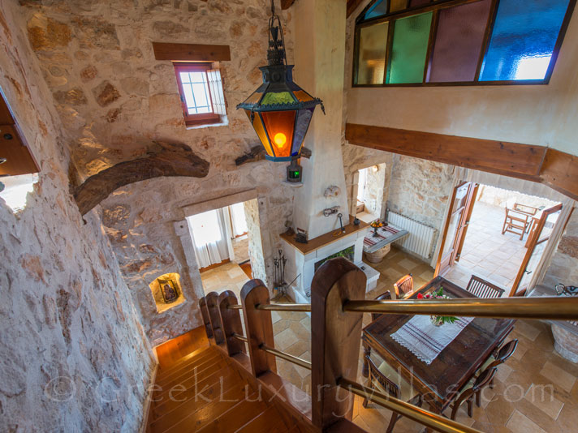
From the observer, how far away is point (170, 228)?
3.46 m

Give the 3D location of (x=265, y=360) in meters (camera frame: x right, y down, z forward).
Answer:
(-0.14, 0.89, 1.69)

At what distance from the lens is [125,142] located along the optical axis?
292 centimetres

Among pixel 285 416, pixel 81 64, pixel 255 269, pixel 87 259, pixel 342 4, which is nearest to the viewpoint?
pixel 285 416

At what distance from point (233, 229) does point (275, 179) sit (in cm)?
240

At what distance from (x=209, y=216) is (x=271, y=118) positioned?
14.3 ft

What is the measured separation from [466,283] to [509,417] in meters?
2.38

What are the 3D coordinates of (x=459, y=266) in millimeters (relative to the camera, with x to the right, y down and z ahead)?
(3551, 1035, 5505)

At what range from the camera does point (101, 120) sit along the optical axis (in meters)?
2.77

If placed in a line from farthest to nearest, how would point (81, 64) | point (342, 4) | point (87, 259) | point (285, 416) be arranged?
point (342, 4), point (81, 64), point (87, 259), point (285, 416)

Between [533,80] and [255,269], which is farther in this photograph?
[255,269]

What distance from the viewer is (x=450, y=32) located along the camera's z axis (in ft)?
9.08

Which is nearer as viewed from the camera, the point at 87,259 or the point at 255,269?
the point at 87,259

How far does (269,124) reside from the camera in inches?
63.6

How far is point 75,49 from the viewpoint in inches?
97.5

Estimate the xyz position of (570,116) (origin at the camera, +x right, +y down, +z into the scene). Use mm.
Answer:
(2176, -774, 2020)

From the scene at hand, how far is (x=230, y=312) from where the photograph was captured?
6.91 feet

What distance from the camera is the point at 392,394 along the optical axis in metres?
2.68

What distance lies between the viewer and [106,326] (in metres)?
2.06

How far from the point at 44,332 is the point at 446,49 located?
12.7 feet

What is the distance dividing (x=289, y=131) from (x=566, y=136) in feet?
7.32

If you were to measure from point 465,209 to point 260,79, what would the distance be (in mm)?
4334

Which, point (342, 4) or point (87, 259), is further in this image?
point (342, 4)
